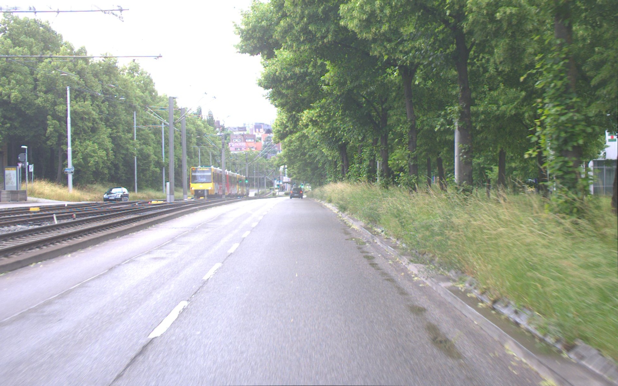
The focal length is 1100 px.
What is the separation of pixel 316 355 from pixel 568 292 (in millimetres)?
2426

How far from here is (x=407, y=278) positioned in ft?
53.7

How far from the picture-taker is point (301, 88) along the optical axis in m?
44.0

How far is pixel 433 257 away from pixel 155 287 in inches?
201

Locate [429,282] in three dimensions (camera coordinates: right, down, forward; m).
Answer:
(1.72, 1.31, 15.54)

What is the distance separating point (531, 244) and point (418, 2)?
424 inches

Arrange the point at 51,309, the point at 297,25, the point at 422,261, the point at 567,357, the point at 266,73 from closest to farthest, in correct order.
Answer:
the point at 567,357 → the point at 51,309 → the point at 422,261 → the point at 297,25 → the point at 266,73

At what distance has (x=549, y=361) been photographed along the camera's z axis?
27.6ft

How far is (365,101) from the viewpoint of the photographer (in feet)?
143

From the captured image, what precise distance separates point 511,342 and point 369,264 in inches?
352

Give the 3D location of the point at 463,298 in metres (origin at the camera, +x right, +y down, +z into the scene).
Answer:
(1.81, 1.26, 12.84)

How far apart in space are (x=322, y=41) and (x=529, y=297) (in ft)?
73.5

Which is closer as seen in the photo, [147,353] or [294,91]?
[147,353]

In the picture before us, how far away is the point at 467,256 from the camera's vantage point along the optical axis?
1510cm

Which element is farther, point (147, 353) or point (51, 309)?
point (51, 309)

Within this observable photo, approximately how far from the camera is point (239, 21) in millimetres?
33802

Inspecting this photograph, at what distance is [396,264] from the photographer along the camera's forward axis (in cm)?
1917

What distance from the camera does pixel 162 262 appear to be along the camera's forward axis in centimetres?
1895

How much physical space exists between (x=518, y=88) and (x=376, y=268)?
62.5 feet

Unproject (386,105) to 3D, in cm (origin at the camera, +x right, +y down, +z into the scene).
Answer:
(320, -334, 4436)

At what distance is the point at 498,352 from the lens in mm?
9522

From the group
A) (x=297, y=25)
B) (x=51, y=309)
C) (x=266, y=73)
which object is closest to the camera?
(x=51, y=309)

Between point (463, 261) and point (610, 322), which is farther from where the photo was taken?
point (463, 261)
